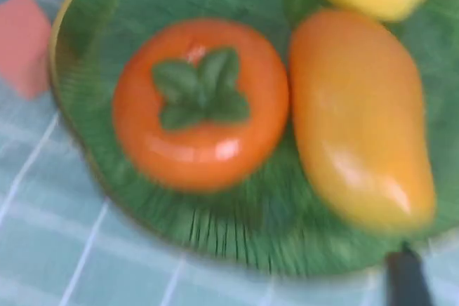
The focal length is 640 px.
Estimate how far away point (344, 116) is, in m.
0.298
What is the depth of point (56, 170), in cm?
35.4
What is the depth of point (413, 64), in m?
0.322
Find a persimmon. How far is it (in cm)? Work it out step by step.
Position in the image: (200, 101)
Edges: (112, 104), (288, 104)
Size in the image = 288 - 112 = 176 px
Real size ≈ 8.6 cm
Depth = focal length * real size / size in the image = 640 * 8.6 / 176 = 31.3 cm
